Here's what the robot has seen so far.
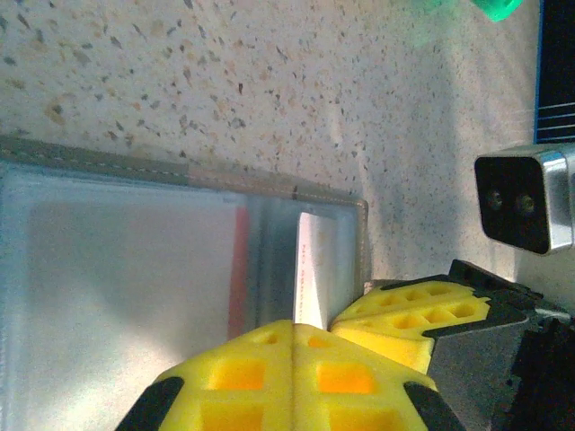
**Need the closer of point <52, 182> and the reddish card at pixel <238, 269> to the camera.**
point <52, 182>

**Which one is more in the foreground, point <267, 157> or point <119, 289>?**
point <119, 289>

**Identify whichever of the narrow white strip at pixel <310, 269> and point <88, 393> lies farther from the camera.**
the narrow white strip at pixel <310, 269>

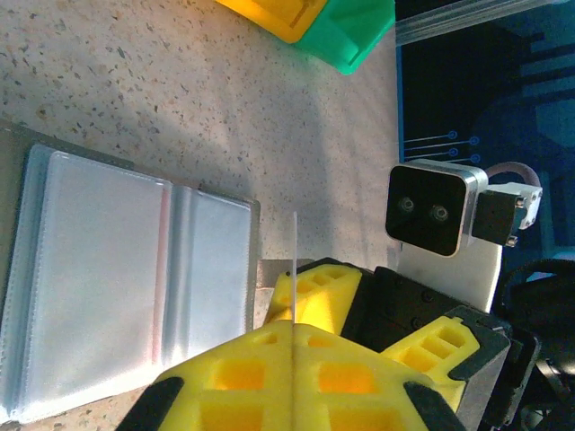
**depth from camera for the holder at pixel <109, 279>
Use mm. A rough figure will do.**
144 mm

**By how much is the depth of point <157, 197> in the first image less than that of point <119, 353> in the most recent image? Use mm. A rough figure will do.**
51 mm

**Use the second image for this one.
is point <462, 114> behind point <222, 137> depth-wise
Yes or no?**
yes

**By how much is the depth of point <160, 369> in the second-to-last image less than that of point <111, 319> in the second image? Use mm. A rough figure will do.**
48 mm

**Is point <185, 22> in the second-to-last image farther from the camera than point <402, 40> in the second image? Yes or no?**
no

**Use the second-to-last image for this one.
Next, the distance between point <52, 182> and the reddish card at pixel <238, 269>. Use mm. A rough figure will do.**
60 mm

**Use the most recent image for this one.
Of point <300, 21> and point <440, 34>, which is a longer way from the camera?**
point <440, 34>

